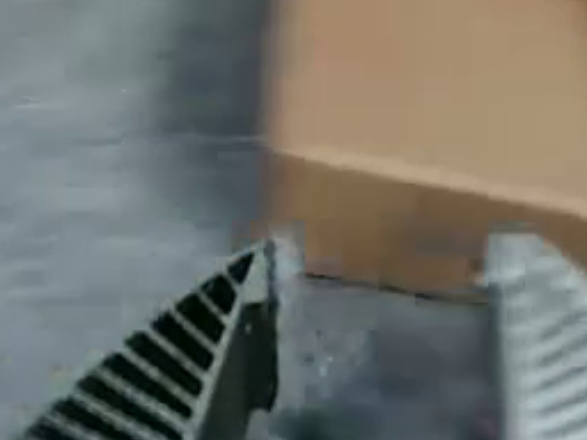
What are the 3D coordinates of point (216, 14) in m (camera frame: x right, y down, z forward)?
(-0.027, -0.071, 0.357)

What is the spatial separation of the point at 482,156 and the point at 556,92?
45 mm

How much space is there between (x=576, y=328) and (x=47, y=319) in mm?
201

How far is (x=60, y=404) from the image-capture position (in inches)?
3.97

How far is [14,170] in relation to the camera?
0.306m

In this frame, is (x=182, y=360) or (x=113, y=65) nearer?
(x=182, y=360)

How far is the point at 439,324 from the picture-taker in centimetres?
29.8

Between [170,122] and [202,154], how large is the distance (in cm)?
1.6

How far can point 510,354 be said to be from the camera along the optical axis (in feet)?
0.331

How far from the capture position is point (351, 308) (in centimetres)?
29.7

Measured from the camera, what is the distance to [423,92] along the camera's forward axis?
344 millimetres

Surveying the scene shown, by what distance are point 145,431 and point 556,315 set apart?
4.2cm

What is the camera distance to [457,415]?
0.283 meters

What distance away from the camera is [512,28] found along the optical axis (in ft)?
1.215

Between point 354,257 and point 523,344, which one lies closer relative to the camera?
point 523,344

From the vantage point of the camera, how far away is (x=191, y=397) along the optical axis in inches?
4.14

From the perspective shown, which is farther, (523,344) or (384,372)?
(384,372)

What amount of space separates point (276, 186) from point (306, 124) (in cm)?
6.0

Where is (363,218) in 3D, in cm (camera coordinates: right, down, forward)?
(1.9, 0.0, 27.7)

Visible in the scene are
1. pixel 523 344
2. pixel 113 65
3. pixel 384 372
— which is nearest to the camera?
pixel 523 344

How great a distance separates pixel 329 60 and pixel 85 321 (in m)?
0.122

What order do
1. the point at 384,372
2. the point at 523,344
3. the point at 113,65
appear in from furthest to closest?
the point at 113,65 → the point at 384,372 → the point at 523,344

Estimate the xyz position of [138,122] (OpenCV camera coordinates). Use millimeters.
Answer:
(-48, -30, 324)
